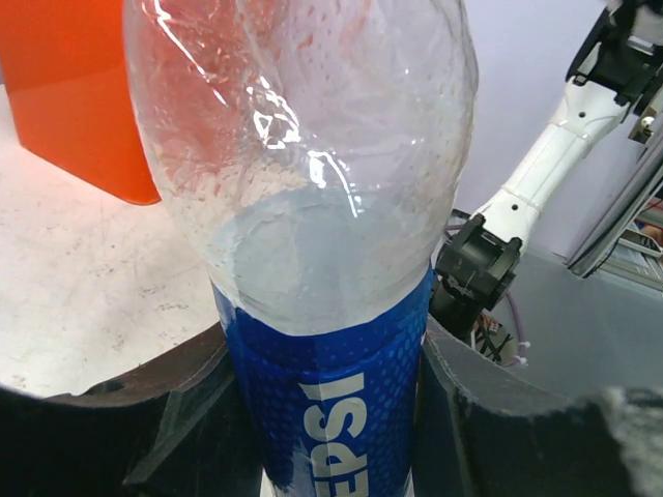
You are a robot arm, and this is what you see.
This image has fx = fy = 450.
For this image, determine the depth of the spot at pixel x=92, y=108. Around 21.2 in.
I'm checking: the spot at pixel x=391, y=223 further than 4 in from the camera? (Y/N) N.
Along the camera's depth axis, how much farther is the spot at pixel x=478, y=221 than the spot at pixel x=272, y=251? 16.1 in behind.
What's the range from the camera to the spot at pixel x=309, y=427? It's 3.3 in away.
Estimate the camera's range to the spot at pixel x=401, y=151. Depth: 2.5 in.
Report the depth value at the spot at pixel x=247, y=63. About 2.4 in.
